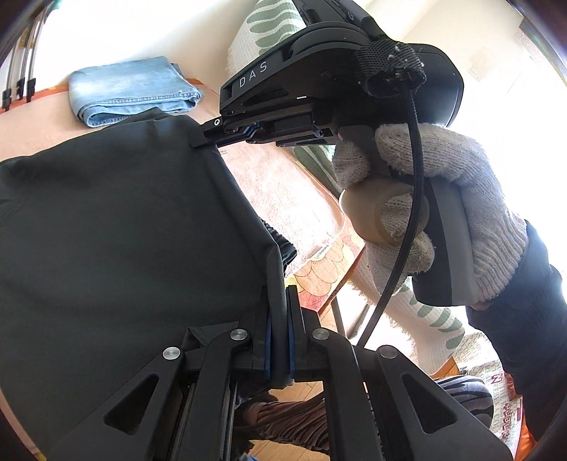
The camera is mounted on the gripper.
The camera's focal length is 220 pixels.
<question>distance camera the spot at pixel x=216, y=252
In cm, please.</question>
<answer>13.4 centimetres</answer>
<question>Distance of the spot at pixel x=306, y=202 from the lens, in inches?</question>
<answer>13.2 inches</answer>
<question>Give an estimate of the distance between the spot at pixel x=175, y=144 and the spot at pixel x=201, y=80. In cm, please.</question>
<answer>52.6 centimetres</answer>
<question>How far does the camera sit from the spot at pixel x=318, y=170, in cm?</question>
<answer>45.9 centimetres</answer>
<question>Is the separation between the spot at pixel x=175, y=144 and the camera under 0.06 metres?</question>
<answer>No</answer>
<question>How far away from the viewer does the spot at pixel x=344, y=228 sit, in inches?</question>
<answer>13.8 inches</answer>
